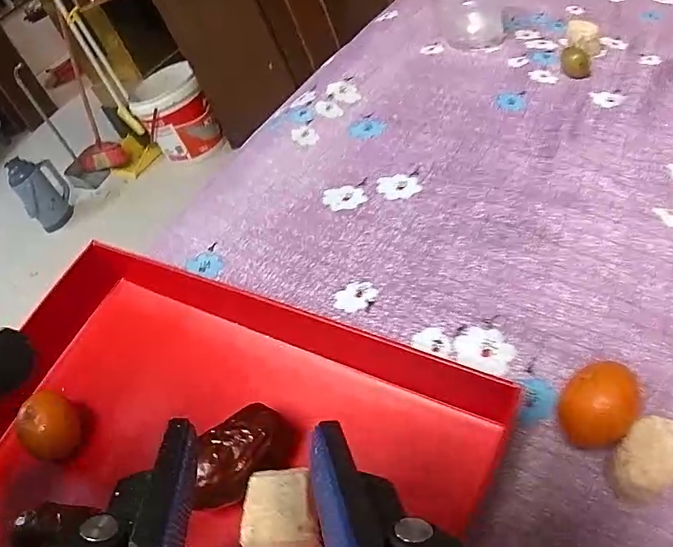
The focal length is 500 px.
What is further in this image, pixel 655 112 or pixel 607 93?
pixel 607 93

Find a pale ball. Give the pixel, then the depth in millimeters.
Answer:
(653, 460), 140 millimeters

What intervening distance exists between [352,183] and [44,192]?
195.0 centimetres

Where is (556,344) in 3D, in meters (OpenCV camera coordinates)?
(0.095, 0.028, 0.197)

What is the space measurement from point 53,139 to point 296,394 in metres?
3.182

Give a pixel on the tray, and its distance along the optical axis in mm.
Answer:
(176, 330), 243 mm

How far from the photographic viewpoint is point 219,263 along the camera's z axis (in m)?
0.281

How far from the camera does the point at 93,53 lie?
5.704 feet

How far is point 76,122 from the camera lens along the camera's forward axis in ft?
8.877

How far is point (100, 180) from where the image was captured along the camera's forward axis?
2031mm

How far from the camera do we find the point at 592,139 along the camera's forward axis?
27.3 cm

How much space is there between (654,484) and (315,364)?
0.491ft

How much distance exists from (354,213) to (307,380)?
112mm

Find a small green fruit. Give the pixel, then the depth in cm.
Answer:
(574, 61), 31.1 cm

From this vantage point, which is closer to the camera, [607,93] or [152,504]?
[152,504]

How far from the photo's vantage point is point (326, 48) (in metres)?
1.431

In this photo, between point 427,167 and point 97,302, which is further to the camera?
point 427,167

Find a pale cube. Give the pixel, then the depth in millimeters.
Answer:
(277, 512), 146 millimeters

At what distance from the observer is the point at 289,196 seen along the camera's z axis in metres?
0.307

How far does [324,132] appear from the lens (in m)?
0.345

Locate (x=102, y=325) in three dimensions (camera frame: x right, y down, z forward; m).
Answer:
(-0.132, 0.029, 0.258)
